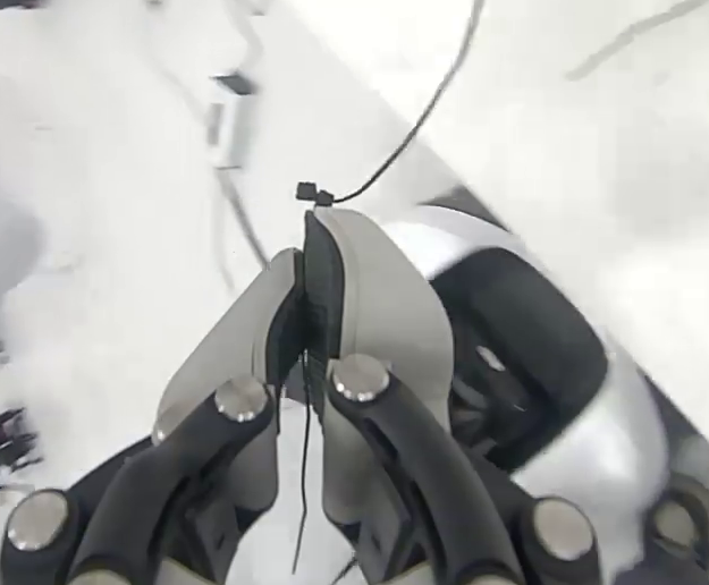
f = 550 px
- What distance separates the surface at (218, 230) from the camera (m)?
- about 1.784 m
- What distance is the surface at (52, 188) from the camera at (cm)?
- about 267.6 cm
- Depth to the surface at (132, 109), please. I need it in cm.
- about 199.9 cm
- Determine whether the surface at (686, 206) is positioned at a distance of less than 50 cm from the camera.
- yep
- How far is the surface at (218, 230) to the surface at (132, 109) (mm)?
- about 692 mm
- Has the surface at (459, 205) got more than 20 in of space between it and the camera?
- yep
